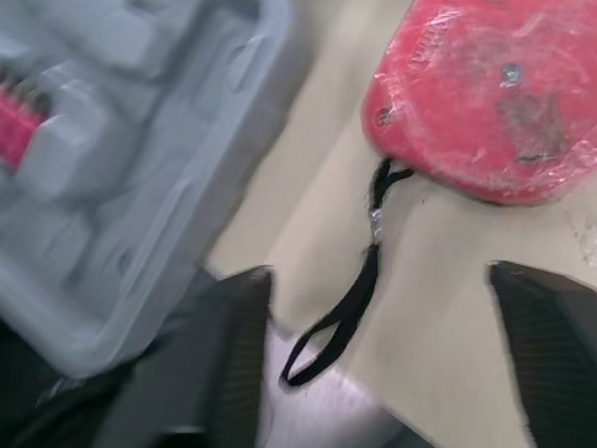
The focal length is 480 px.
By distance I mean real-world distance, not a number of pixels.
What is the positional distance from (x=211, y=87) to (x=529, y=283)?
0.10 meters

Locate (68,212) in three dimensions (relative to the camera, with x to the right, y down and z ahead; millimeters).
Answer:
(-72, -3, 157)

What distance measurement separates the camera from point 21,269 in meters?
0.16

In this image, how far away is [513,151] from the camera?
10.5 centimetres

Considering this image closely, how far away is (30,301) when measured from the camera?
0.15 meters

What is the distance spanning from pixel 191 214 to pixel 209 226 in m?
0.01

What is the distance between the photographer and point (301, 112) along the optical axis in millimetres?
139

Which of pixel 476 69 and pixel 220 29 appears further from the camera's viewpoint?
pixel 220 29

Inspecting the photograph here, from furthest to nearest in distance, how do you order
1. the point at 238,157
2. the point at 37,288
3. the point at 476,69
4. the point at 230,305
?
the point at 37,288 → the point at 238,157 → the point at 476,69 → the point at 230,305

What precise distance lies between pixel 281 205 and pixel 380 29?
5.6 cm

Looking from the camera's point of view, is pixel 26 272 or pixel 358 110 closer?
pixel 358 110

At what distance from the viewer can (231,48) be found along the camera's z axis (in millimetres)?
139

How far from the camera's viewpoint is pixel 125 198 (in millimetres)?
150

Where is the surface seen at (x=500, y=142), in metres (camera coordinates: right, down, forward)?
(0.045, -0.018, 0.106)

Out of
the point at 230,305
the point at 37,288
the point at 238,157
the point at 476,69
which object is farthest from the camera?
the point at 37,288

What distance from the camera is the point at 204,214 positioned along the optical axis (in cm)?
13.0

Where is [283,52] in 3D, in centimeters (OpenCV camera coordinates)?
(-0.4, -4.2, 12.1)

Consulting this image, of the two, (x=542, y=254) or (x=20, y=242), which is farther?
(x=20, y=242)

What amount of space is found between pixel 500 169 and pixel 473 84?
0.82 inches

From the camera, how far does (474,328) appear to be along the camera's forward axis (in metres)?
0.12

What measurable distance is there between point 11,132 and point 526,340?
0.16 metres

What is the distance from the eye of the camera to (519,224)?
11.4cm

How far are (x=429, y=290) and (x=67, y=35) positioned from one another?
0.14 m
